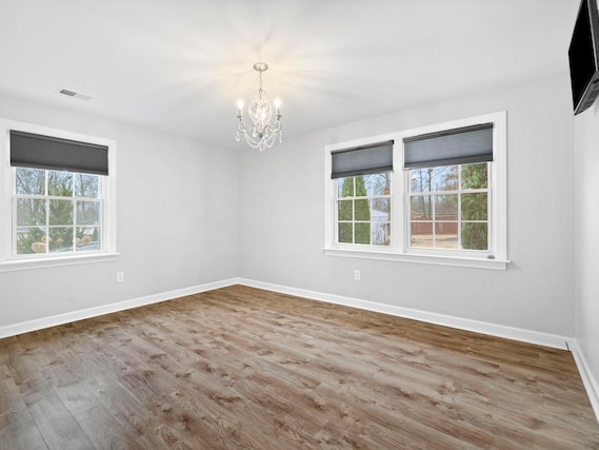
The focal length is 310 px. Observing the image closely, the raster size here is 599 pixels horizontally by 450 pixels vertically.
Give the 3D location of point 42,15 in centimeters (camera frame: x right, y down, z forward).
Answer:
(-171, -140, 206)

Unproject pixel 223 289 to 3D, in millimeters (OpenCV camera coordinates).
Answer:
(-1311, 1109, 5386)

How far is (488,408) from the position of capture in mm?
2031

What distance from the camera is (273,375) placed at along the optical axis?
8.02 feet

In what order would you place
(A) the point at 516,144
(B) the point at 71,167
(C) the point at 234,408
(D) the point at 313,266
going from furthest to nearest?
(D) the point at 313,266 → (B) the point at 71,167 → (A) the point at 516,144 → (C) the point at 234,408

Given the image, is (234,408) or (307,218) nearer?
(234,408)

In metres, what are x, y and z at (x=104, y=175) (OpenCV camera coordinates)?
(-2.57, -0.65, 4.08)

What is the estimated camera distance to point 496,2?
80.2 inches

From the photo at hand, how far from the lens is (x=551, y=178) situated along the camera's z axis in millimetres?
3028

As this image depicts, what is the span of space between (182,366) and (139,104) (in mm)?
2901

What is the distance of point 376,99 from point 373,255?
1926 millimetres

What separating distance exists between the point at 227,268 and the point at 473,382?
4.24m

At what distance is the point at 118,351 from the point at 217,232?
2835 millimetres

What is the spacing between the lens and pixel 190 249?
200 inches

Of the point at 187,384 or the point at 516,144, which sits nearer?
the point at 187,384

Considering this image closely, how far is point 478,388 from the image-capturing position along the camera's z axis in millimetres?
2271

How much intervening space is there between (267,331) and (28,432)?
2.05m

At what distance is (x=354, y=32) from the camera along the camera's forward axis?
7.52ft

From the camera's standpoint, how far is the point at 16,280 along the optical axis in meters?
3.34

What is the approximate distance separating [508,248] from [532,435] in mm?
1944

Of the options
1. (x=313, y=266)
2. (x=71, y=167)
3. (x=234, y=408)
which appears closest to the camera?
(x=234, y=408)

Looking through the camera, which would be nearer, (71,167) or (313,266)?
(71,167)

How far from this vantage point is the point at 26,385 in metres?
2.26
